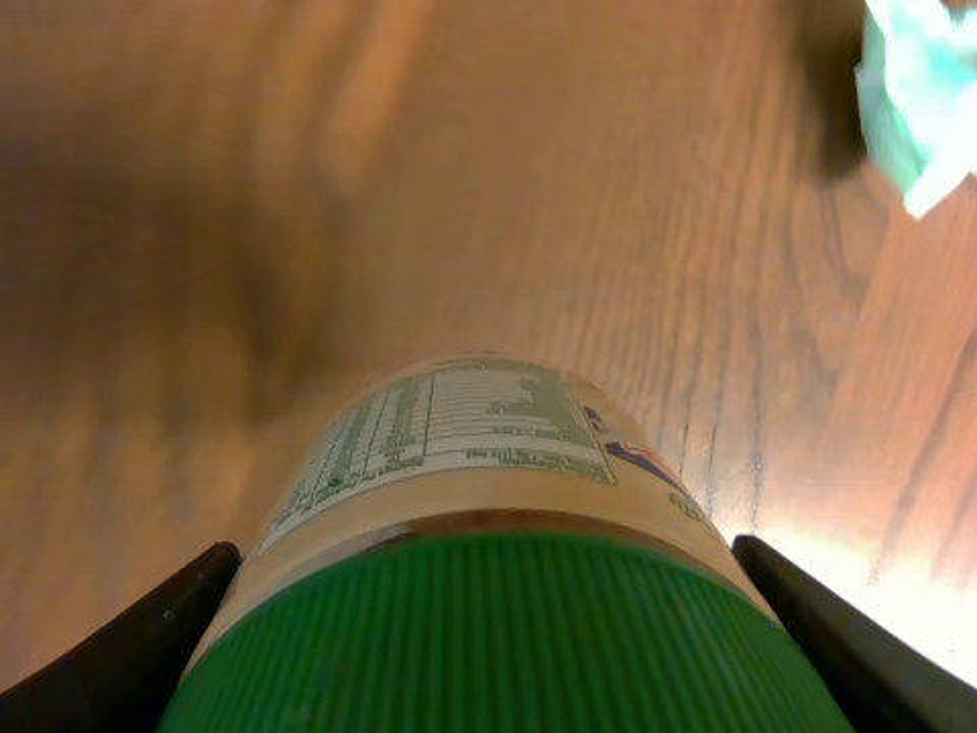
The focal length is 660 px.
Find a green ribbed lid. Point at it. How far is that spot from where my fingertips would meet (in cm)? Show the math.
Where the fingertips would meet: at (481, 606), depth: about 9.5 cm
Green ribbed lid: at (513, 630), depth: about 5.2 cm
Forward = object depth - fingertip depth = 5.2 - 9.5 = -4.3 cm
Right of the fingertips: about 0.3 cm
Down from the fingertips: about -1.4 cm
Distance = sqrt(forward^2 + right^2 + down^2) = sqrt((-4.3)^2 + 0.3^2 + (-1.4)^2) = 4.5 cm
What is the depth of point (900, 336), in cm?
24.5
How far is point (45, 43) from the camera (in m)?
0.20
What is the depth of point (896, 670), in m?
0.06
